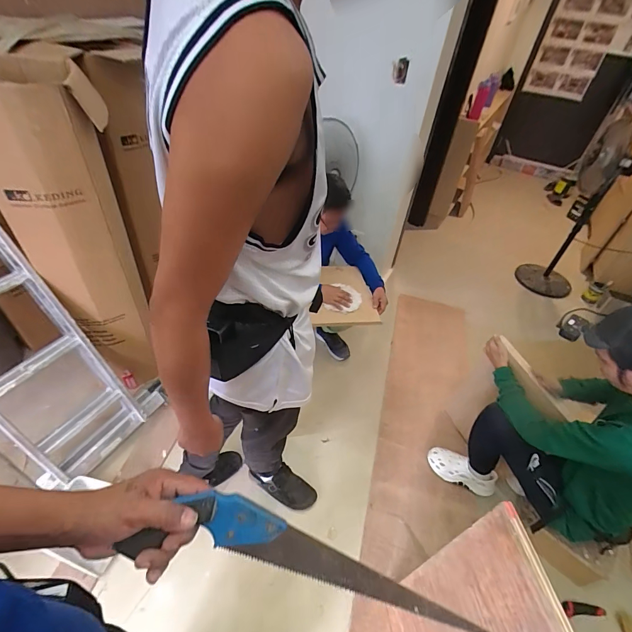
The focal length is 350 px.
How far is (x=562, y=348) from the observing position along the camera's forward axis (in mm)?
1714

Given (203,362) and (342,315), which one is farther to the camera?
(342,315)

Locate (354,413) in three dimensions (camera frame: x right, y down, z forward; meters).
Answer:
(0.174, 0.448, 1.618)

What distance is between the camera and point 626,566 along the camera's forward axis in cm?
129.2

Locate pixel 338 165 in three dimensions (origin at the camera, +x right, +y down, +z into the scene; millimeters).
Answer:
(108, -725, 1707)

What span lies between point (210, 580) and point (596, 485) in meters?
1.23

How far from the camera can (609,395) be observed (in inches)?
48.45

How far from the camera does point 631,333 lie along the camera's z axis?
0.86 meters

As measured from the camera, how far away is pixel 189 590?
116.7 cm

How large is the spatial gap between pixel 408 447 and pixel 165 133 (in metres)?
1.50

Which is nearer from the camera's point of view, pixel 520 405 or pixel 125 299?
pixel 520 405

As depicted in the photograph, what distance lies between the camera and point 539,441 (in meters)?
1.07

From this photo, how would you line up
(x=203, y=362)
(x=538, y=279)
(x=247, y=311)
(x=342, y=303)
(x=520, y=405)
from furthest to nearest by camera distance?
1. (x=538, y=279)
2. (x=342, y=303)
3. (x=520, y=405)
4. (x=247, y=311)
5. (x=203, y=362)

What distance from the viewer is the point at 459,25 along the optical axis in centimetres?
151.5

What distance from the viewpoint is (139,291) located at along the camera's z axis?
4.359 feet

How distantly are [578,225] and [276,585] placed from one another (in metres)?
2.56

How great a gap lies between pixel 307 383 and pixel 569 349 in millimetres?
1525

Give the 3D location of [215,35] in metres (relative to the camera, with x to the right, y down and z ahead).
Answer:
(-0.095, -0.264, 0.333)

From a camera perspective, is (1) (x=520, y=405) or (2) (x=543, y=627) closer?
(2) (x=543, y=627)

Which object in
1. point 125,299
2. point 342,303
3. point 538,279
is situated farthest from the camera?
point 538,279

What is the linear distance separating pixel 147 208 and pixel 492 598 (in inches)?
61.72

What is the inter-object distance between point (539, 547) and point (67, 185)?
6.544 ft

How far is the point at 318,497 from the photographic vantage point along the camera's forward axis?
135.7 centimetres
